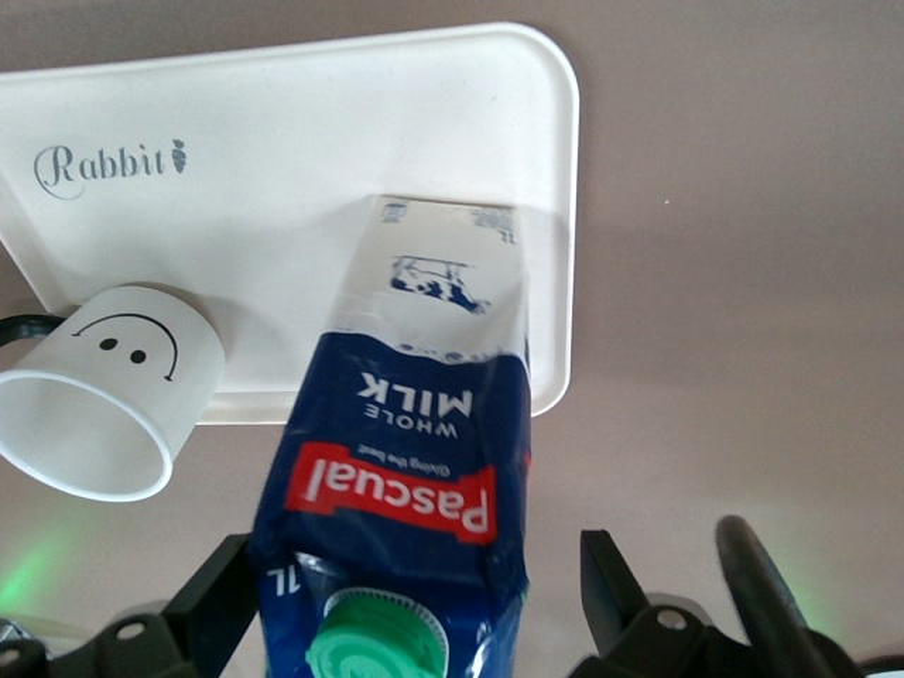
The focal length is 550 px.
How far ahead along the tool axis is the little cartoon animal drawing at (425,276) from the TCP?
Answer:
about 6.0 cm
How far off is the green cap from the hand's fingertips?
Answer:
about 4.9 cm
